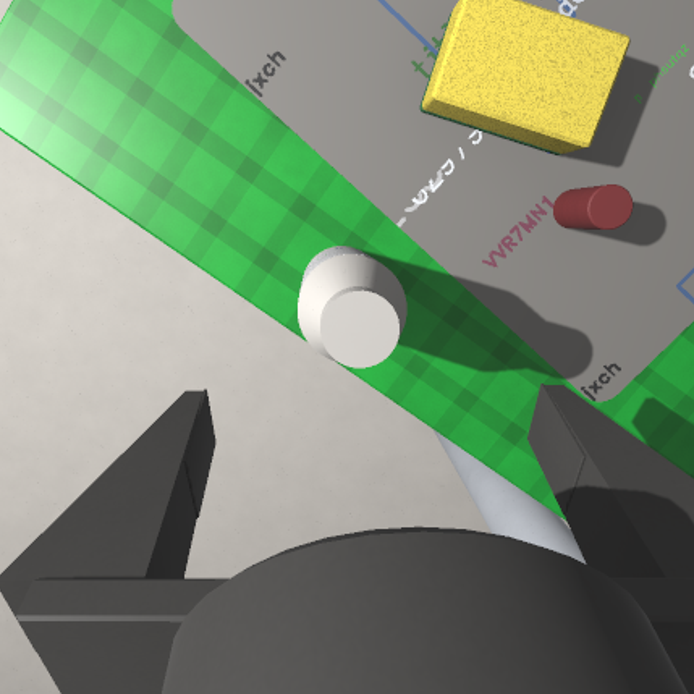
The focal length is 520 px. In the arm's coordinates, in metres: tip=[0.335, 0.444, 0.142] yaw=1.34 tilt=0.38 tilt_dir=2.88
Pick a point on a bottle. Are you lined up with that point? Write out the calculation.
Bottle: at (353, 311)
Going straight down, the gripper lands at: (348, 336)
Offset right in the image ≈ 0.002 m
Offset up in the image ≈ 0.009 m
Image right, in the arm's axes = (cos(yaw), sin(yaw)) = (cos(1.34), sin(1.34)) = (0.229, 0.973)
Image up, in the arm's axes = (-sin(yaw), cos(yaw)) = (-0.973, 0.229)
Move = offset right × image right + offset up × image up = 0.002 × (0.229, 0.973) + 0.009 × (-0.973, 0.229) = (-0.008, 0.004) m
Goal = tip + move = (0.335, 0.444) + (-0.008, 0.004) = (0.327, 0.448) m
Distance to move = √((-0.008)² + 0.004²) = 0.009 m
Lined up (within 0.02 m)? 0.009 < 0.02, so yes
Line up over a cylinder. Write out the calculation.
Cylinder: at (594, 207)
Going straight down, the gripper lands at: (348, 336)
Offset right in the image ≈ 0.140 m
Offset up in the image ≈ 0.046 m
Image right, in the arm's axes = (cos(yaw), sin(yaw)) = (cos(1.34), sin(1.34)) = (0.229, 0.973)
Image up, in the arm's axes = (-sin(yaw), cos(yaw)) = (-0.973, 0.229)
Move = offset right × image right + offset up × image up = 0.140 × (0.229, 0.973) + 0.046 × (-0.973, 0.229) = (-0.013, 0.147) m
Goal = tip + move = (0.335, 0.444) + (-0.013, 0.147) = (0.322, 0.591) m
Distance to move = √((-0.013)² + 0.147²) = 0.148 m
Lined up to begin with (within 0.02 m)? 0.148 ≥ 0.02, so no
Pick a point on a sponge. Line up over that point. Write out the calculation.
Sponge: at (523, 71)
Going straight down, the gripper lands at: (348, 336)
Offset right in the image ≈ 0.101 m
Offset up in the image ≈ 0.119 m
Image right, in the arm's axes = (cos(yaw), sin(yaw)) = (cos(1.34), sin(1.34)) = (0.229, 0.973)
Image up, in the arm's axes = (-sin(yaw), cos(yaw)) = (-0.973, 0.229)
Move = offset right × image right + offset up × image up = 0.101 × (0.229, 0.973) + 0.119 × (-0.973, 0.229) = (-0.093, 0.126) m
Goal = tip + move = (0.335, 0.444) + (-0.093, 0.126) = (0.242, 0.570) m
Distance to move = √((-0.093)² + 0.126²) = 0.157 m
Lined up to begin with (within 0.02 m)? 0.157 ≥ 0.02, so no
